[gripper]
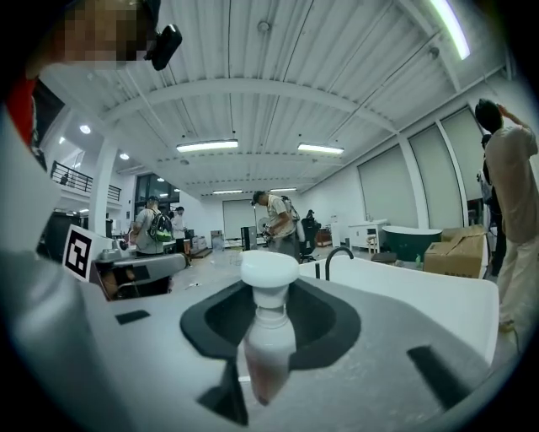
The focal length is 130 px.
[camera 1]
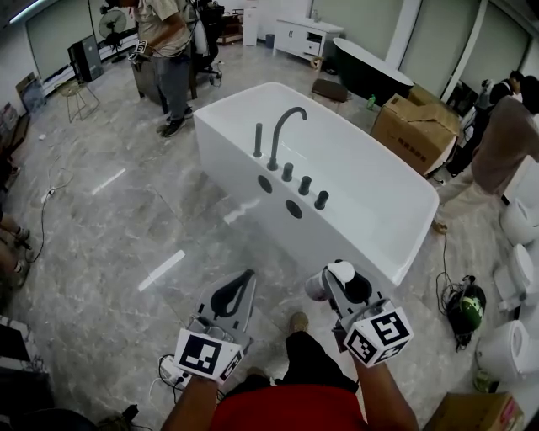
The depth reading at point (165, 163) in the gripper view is 2.77 metres.
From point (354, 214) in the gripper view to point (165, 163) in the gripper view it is 5.88 metres.
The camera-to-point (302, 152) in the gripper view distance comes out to 3.29 metres.
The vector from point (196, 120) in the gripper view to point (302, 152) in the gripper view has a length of 2.67 metres.
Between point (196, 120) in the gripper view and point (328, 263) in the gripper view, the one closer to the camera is point (328, 263) in the gripper view.
